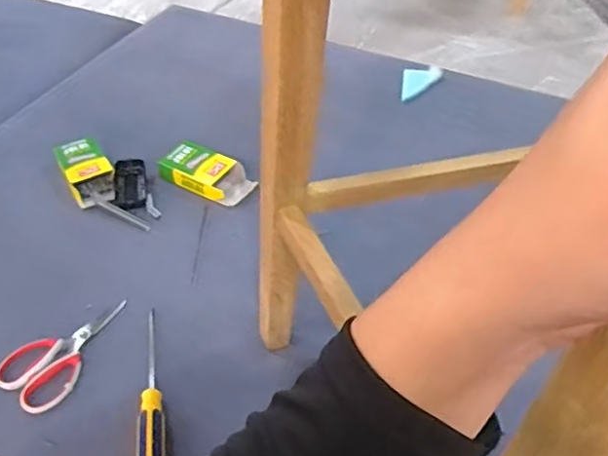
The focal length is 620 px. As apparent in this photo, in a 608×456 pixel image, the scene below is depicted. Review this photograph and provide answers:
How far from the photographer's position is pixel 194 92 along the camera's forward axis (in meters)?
1.32

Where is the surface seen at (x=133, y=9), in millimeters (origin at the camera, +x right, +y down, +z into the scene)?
(-564, -725, 1977)

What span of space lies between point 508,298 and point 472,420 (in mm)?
75

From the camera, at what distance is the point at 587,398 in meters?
0.27

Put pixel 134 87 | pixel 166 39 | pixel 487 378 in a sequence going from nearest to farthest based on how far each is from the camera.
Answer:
pixel 487 378, pixel 134 87, pixel 166 39

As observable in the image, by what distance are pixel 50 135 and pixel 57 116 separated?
0.04m

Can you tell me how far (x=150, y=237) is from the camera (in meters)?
0.94

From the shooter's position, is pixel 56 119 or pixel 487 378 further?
pixel 56 119

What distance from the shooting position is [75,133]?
1.10 metres

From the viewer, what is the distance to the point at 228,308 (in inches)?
32.62

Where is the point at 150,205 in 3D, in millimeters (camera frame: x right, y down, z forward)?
(-257, -39, 995)

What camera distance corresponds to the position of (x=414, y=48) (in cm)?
187.4

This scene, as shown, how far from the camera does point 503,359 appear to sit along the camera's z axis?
231 mm

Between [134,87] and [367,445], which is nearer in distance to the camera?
[367,445]

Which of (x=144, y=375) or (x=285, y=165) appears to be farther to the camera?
(x=144, y=375)

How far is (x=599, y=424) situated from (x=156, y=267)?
70.8 cm

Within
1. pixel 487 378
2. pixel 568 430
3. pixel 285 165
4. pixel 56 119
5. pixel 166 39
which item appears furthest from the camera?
pixel 166 39

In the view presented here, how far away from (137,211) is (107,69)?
1.297 feet

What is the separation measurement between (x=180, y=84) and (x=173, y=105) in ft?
0.22

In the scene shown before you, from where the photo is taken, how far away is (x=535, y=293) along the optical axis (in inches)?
7.77

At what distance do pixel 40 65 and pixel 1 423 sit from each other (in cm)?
99.9

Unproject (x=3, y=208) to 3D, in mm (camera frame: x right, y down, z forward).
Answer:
(-534, -37, 1018)

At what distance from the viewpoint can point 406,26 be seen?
1.90 meters
